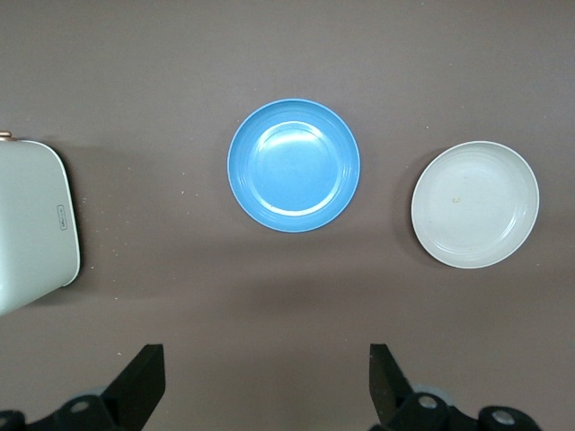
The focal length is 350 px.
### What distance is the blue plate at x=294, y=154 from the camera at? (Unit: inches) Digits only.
21.2

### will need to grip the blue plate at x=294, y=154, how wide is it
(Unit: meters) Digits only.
0.200

